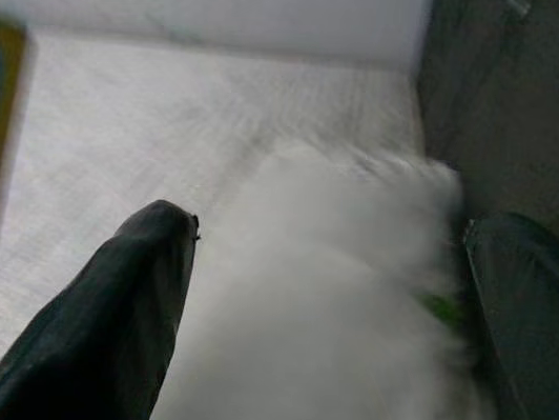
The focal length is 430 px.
Please compute the straight-line distance between the point at <431, 115> and the point at <378, 103>. (Unit: m) Digits only.
=> 0.233
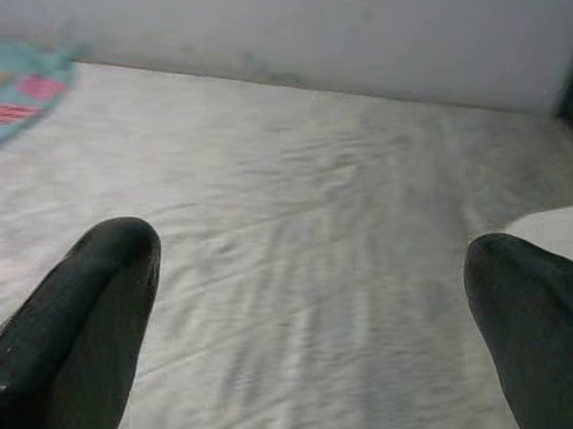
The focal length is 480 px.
Please compute the straight-line distance between the point at <426, 228> and the point at <179, 402>. (Unit: m) Digits only.
=> 0.482
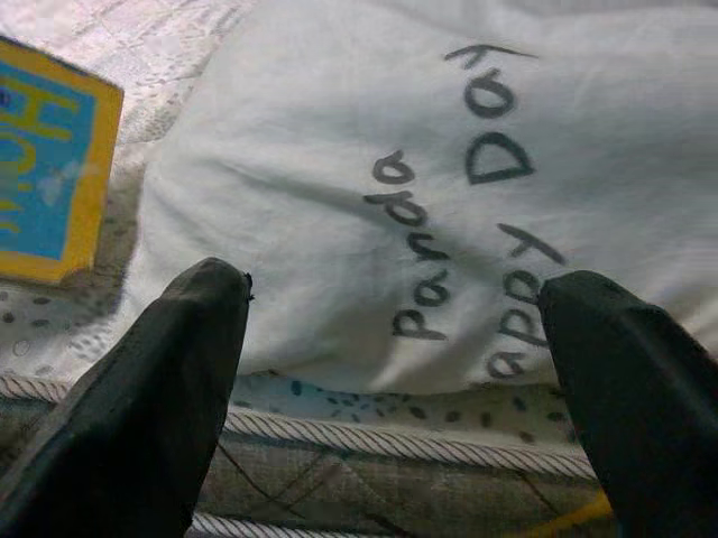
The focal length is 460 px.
Please compute the straight-line distance between the point at <573, 70> and the point at <670, 71>. (Unit: m) Digits only.
=> 0.027
